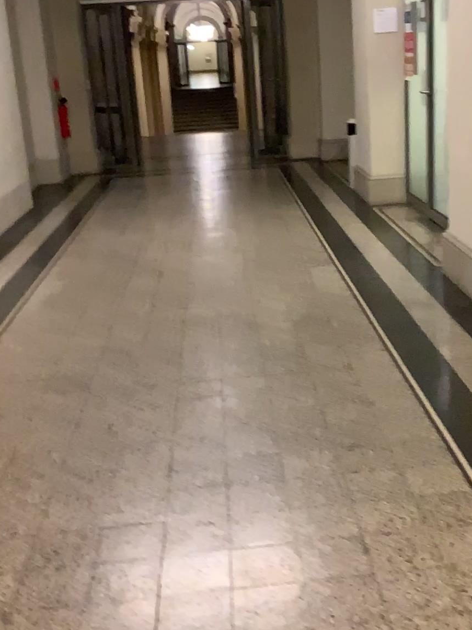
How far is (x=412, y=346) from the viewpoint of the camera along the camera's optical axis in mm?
4164

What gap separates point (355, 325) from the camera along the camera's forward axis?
453 centimetres

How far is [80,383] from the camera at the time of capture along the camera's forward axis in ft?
13.3

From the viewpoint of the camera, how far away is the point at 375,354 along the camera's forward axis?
4121mm

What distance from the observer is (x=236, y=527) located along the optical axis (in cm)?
275

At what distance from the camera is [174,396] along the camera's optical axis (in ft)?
12.6

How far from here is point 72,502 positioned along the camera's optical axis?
9.83 feet

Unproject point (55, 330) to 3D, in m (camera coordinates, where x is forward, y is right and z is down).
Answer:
(4.81, -0.98, 0.08)

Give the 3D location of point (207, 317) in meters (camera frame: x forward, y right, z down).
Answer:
(4.84, -0.16, 0.01)

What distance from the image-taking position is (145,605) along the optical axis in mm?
2408

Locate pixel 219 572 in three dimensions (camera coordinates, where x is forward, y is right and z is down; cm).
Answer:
(253, -4, 73)

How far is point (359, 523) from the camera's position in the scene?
2715mm
